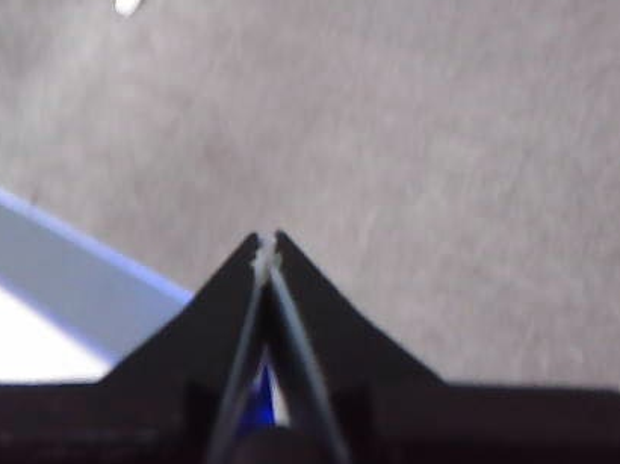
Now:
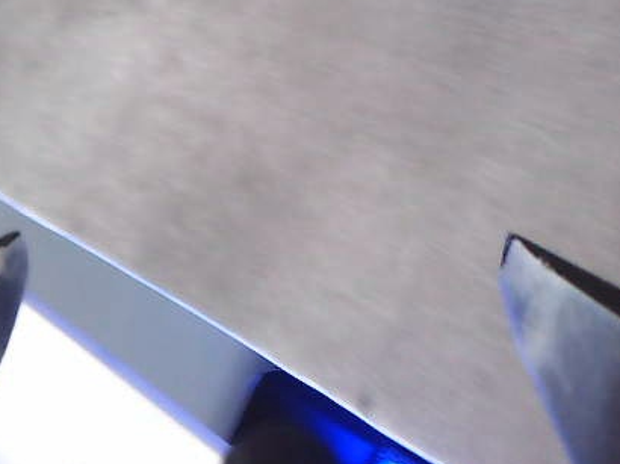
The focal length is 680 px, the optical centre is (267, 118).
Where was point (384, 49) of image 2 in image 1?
[352, 33]
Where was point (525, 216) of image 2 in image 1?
[479, 189]
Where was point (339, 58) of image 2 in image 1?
[308, 41]
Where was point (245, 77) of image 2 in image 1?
[215, 58]
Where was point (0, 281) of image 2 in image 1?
on the gripper
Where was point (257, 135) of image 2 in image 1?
[225, 112]
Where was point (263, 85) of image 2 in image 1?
[233, 65]
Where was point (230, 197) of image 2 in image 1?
[195, 171]
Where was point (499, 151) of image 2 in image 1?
[459, 130]
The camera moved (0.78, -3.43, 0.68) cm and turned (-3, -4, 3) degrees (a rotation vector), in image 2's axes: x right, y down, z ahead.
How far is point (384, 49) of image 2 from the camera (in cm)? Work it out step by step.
Match in image 1: (352, 33)
Lens distortion: small
Without the rotation = (352, 33) rotated by (3, 4, -3) degrees = (396, -10)
Shift in y = -10 − 49 = -59 px
Pixels from centre = -10 − 118 = -128 px
Depth = (focal length × move down − pixels from centre × move ahead) ÷ shift = (680 × (-3.43) − (-128) × 0.68) ÷ (-59) = (-2332.4 − (-87.04)) ÷ (-59) = -2245.36 ÷ (-59) = 38.1 cm
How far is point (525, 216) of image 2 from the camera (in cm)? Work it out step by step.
Match in image 1: (479, 189)
Lens distortion: small
Without the rotation = (479, 189) rotated by (3, 4, -3) degrees = (534, 142)
Shift in y = 142 − 216 = -74 px
Pixels from centre = 142 − 118 = 24 px
Depth = (focal length × move down − pixels from centre × move ahead) ÷ shift = (680 × (-3.43) − 24 × 0.68) ÷ (-74) = (-2332.4 − 16.32) ÷ (-74) = -2348.72 ÷ (-74) = 31.7 cm
